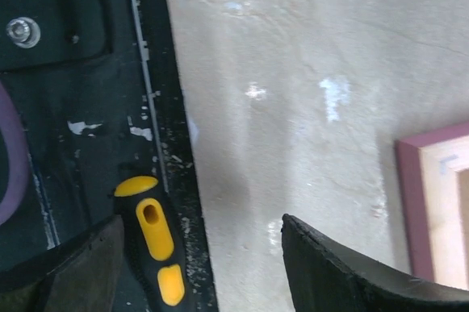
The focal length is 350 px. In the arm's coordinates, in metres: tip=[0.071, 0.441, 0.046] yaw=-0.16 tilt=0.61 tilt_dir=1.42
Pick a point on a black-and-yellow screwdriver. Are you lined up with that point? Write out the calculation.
Black-and-yellow screwdriver: pixel (156, 251)
Going straight down, the gripper lands at: (203, 203)
Offset right in the image ≈ -0.022 m
Offset up in the image ≈ -0.017 m
Image right, in the arm's axes = (cos(yaw), sin(yaw)) = (cos(-0.16), sin(-0.16)) = (0.987, -0.159)
Image up, in the arm's axes = (-sin(yaw), cos(yaw)) = (0.159, 0.987)
Move = offset right × image right + offset up × image up = -0.022 × (0.987, -0.159) + (-0.017) × (0.159, 0.987) = (-0.024, -0.013) m
Goal = tip + move = (0.071, 0.441) + (-0.024, -0.013) = (0.047, 0.428) m
Distance to move = √((-0.024)² + (-0.013)²) = 0.027 m
Lined up (within 0.02 m)? 0.027 ≥ 0.02, so no
